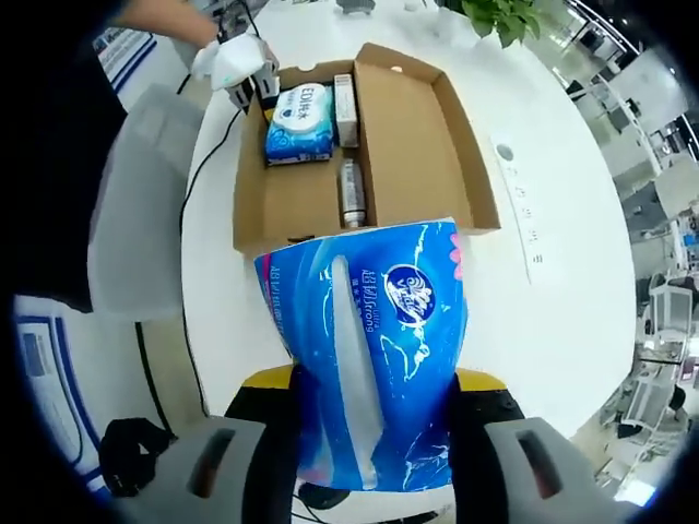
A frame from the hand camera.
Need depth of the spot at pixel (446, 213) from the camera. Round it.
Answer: 26 centimetres
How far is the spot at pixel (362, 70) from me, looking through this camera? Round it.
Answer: 25 centimetres
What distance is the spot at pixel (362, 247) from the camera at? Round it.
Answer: 8 centimetres
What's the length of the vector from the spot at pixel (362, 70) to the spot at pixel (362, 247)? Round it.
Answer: 33 centimetres
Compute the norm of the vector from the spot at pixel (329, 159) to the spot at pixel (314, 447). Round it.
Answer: 34 centimetres
